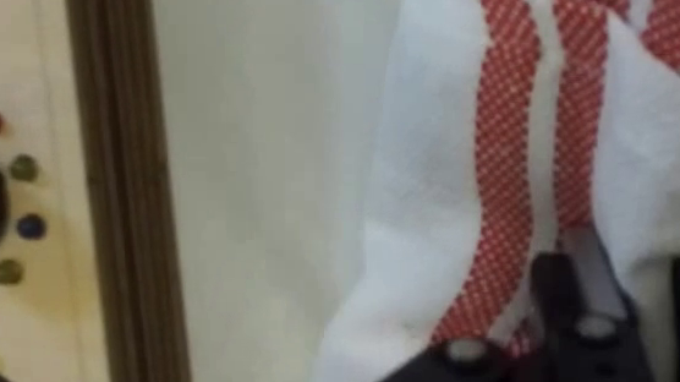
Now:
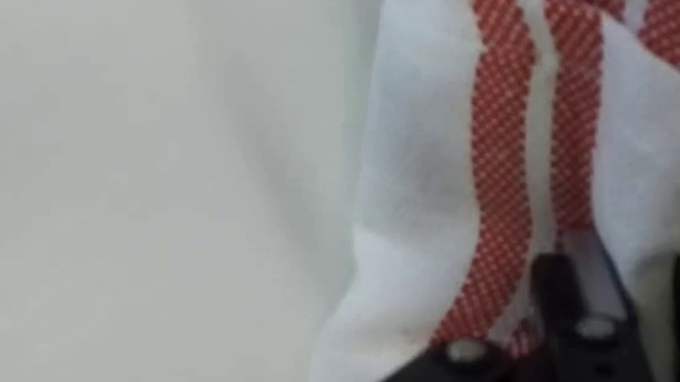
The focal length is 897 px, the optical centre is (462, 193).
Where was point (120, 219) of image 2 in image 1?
hidden
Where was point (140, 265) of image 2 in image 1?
hidden
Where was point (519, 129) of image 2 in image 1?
moved
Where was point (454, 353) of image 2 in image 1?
on the gripper
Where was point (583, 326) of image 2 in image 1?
on the gripper
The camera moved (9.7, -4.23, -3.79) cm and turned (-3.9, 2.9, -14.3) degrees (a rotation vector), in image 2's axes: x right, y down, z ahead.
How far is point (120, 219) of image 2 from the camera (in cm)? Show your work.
Same point in image 1: hidden, so can't triangulate
Depth by eye ≈ 22.1 cm
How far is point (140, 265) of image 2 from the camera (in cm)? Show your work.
Same point in image 1: hidden, so can't triangulate
Depth by eye ≈ 22.2 cm
